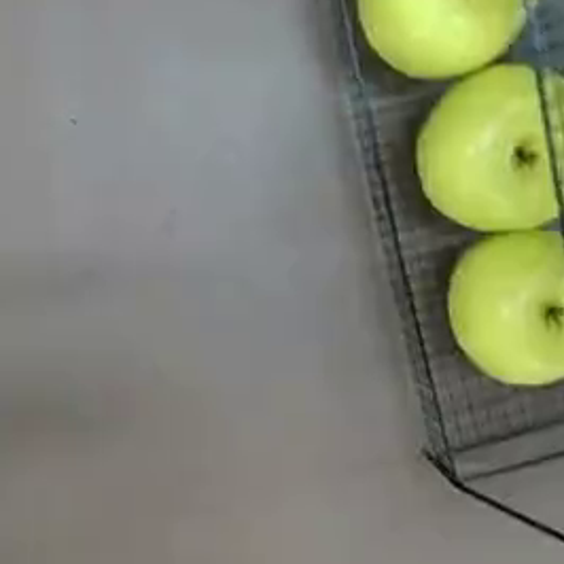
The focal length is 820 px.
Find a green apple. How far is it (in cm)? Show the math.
Pixel: (484, 157)
Endpoints: (504, 64), (504, 230)
Size in pixels = 230 − 64 = 166 px
True size ≈ 10.6 cm
Distance from the camera = focal length × true size / size in pixels = 820 × 10.6 / 166 = 52.4 cm
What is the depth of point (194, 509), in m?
0.648
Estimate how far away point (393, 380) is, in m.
0.640
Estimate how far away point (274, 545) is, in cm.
65.7
